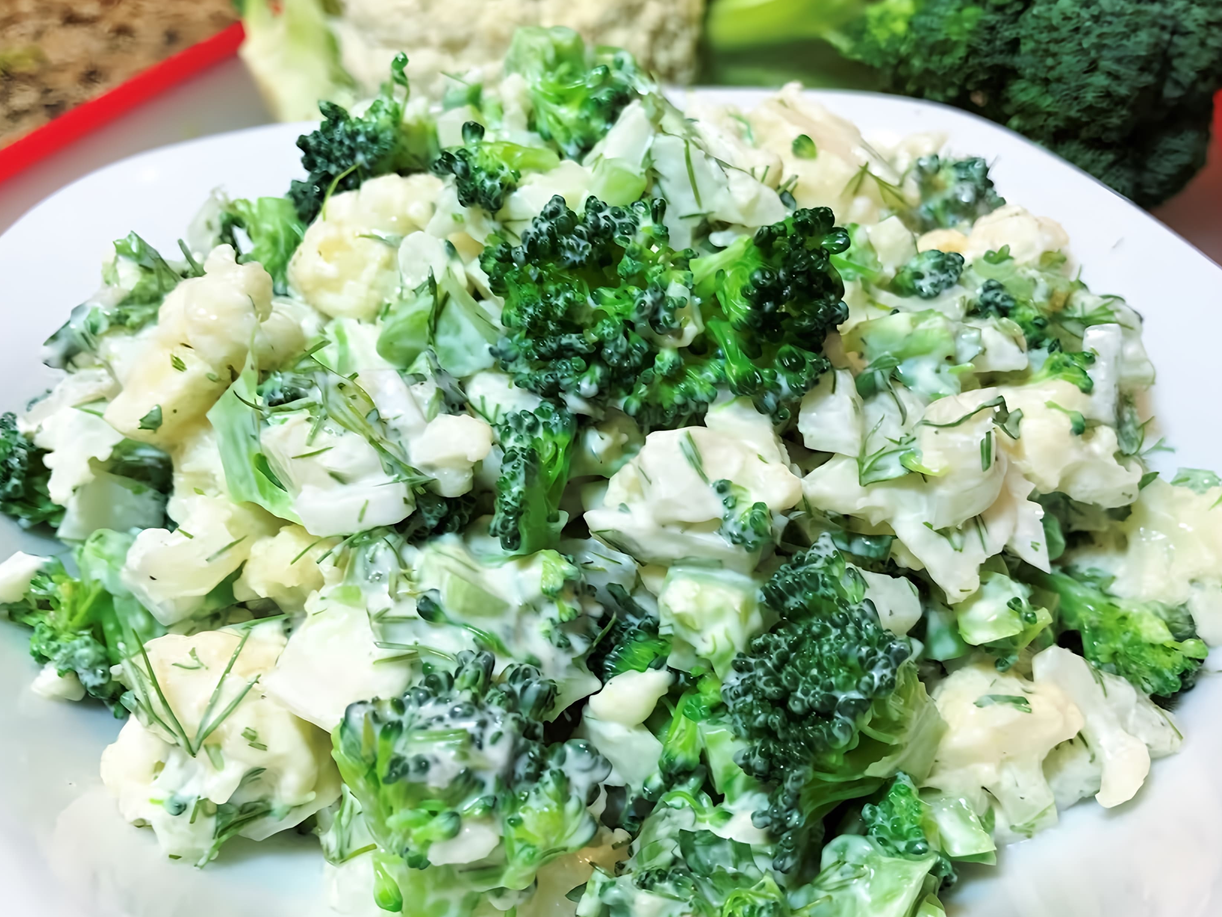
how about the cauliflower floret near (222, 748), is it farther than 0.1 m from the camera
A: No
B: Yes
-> B
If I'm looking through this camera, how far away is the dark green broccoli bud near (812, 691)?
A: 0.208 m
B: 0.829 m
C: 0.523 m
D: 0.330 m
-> A
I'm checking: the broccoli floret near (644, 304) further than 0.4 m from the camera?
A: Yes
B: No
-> B
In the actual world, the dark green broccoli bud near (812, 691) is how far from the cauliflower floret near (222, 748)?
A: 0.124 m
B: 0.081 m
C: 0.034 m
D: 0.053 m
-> B
